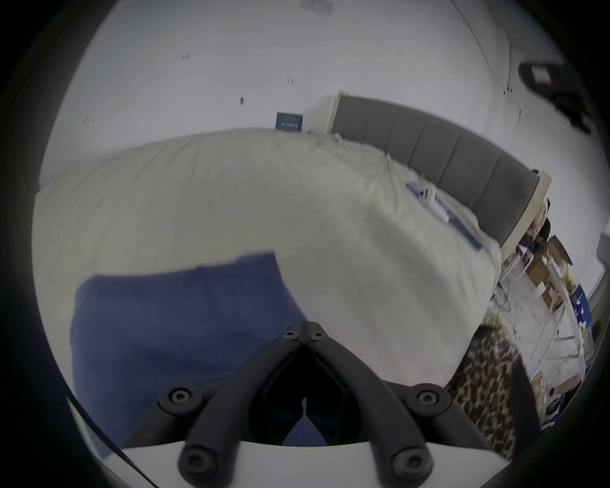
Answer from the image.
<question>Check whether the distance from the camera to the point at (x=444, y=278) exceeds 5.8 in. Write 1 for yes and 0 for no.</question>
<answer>1</answer>
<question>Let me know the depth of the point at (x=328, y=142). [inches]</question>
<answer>29.4</answer>
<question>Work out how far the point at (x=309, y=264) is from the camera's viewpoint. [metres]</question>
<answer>0.219</answer>
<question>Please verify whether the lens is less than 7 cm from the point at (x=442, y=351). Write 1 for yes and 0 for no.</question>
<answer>0</answer>
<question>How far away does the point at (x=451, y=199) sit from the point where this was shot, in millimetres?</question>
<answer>478</answer>
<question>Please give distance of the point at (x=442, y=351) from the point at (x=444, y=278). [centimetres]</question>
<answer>13.9</answer>
